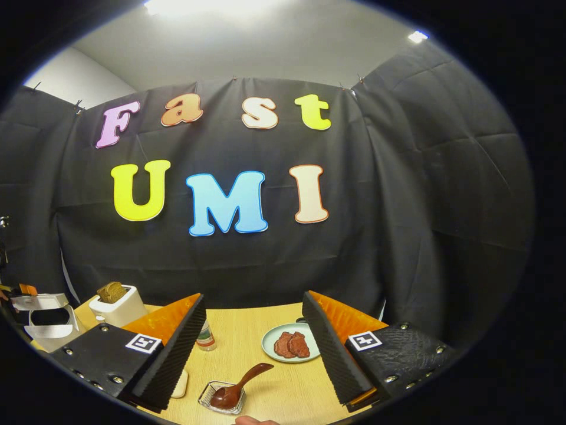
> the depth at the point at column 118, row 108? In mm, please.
About 578 millimetres
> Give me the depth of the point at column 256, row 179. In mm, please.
About 796 millimetres
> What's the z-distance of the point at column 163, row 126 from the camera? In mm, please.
About 714 millimetres
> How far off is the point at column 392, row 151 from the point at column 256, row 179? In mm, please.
About 687 millimetres
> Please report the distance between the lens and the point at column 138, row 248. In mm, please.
About 672 millimetres
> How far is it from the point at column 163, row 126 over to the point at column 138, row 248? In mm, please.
About 694 millimetres
